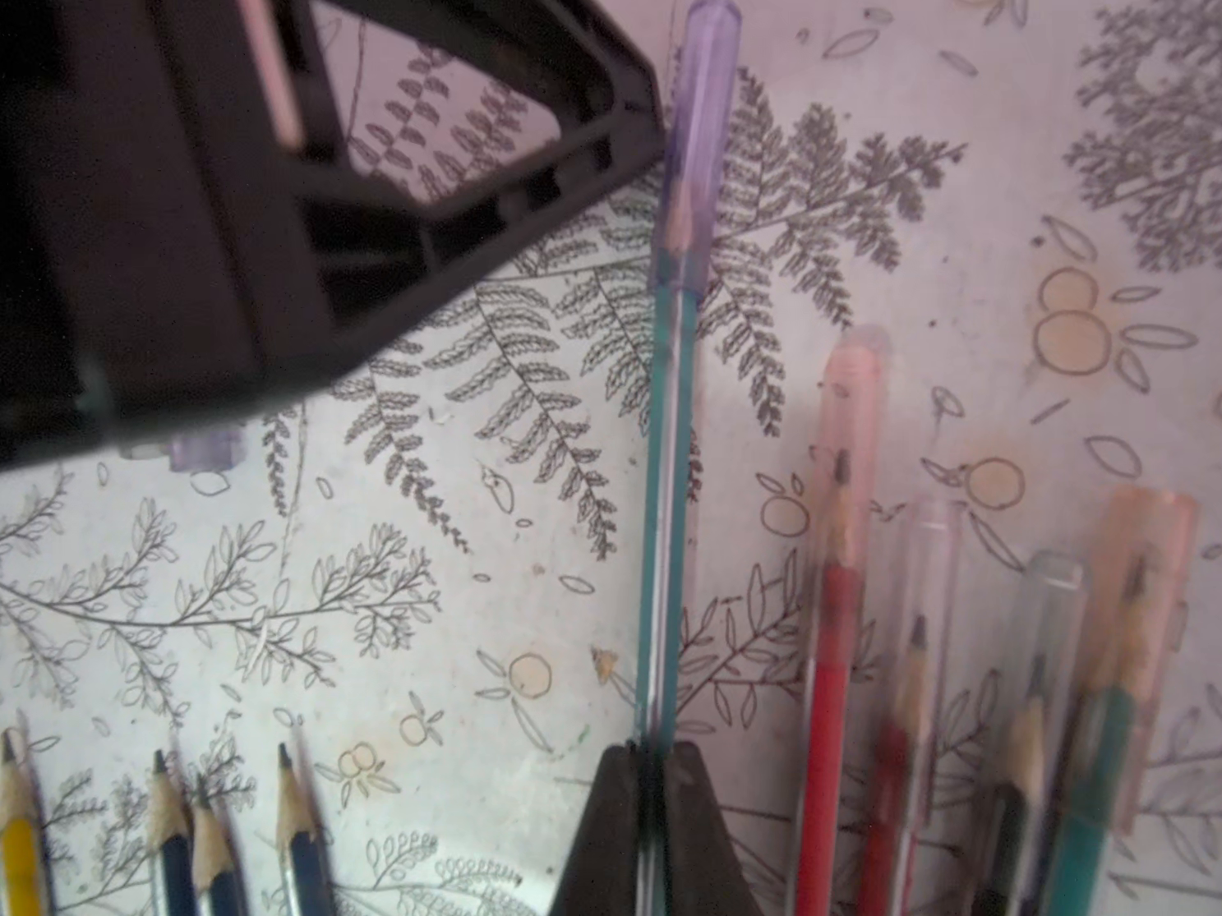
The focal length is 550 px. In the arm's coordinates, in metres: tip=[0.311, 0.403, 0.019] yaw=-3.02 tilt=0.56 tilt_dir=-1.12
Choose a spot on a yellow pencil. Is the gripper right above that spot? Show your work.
Yellow pencil: pixel (25, 890)
Spot straight below the gripper: (658, 768)
Gap right in the picture ~ -0.146 m
Gap up in the picture ~ -0.037 m
Picture right, in the arm's axes = (cos(yaw), sin(yaw)) = (cos(-3.02), sin(-3.02)) = (-0.993, -0.121)
Picture up, in the arm's axes = (-sin(yaw), cos(yaw)) = (0.121, -0.993)
Move = gap right * picture right + gap up * picture up = -0.146 * (-0.993, -0.121) + (-0.037) * (0.121, -0.993) = (0.141, 0.054) m
New position = tip + move = (0.311, 0.403) + (0.141, 0.054) = (0.452, 0.457) m
Length of the move = sqrt(0.141**2 + 0.054**2) = 0.151 m
Lined up (within 0.02 m)? 0.151 >= 0.02, so no
